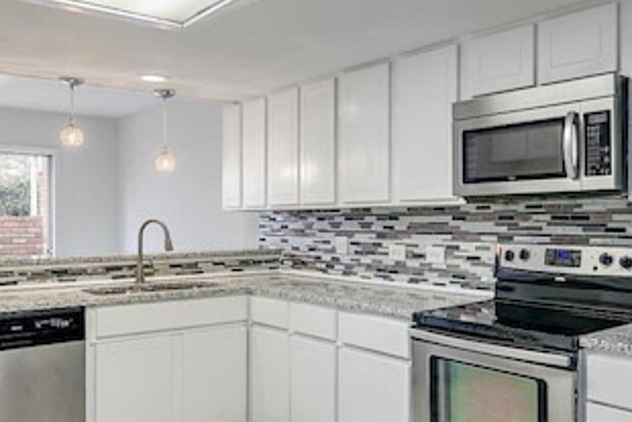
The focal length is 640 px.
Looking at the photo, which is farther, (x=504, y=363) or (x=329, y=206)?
(x=329, y=206)

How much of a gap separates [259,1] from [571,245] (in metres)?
1.66

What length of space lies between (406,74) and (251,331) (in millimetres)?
1699

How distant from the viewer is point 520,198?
111 inches

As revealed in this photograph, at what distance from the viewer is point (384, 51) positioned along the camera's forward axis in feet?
10.7

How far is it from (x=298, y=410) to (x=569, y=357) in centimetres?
171

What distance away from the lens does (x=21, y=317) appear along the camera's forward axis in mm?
3104

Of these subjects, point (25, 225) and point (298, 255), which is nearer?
point (298, 255)

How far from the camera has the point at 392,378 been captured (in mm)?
2777

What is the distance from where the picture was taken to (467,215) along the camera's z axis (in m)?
3.25

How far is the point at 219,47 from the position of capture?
3.28 meters

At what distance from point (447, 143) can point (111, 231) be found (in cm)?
540

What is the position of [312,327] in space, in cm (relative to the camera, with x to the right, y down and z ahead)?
(0, 59, 326)

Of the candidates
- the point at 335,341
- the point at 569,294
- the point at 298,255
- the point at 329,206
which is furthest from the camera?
the point at 298,255

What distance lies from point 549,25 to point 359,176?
1297 millimetres

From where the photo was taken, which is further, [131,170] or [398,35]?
[131,170]

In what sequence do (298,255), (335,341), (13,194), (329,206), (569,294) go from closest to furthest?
(569,294), (335,341), (329,206), (298,255), (13,194)

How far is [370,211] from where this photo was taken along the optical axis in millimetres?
3879

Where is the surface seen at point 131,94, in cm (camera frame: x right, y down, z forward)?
(-162, -103, 602)

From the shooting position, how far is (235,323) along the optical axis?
373 centimetres

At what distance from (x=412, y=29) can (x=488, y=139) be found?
0.61 meters

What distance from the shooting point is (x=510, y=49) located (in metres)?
2.72

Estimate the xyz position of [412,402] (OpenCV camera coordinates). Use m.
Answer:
(0.41, 0.81, 2.64)
